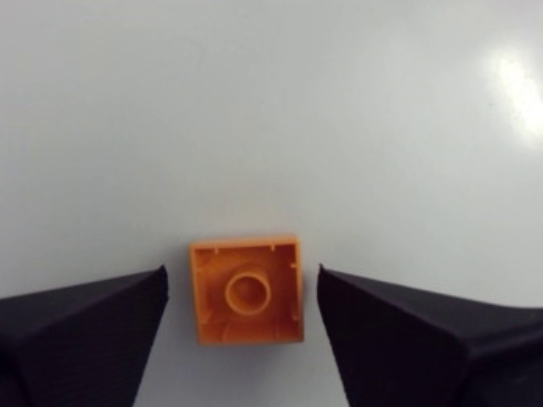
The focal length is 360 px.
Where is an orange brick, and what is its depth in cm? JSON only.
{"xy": [244, 267], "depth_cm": 11.0}
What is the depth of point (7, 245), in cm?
13.1
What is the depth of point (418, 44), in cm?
11.9
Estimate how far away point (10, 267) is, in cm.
13.1
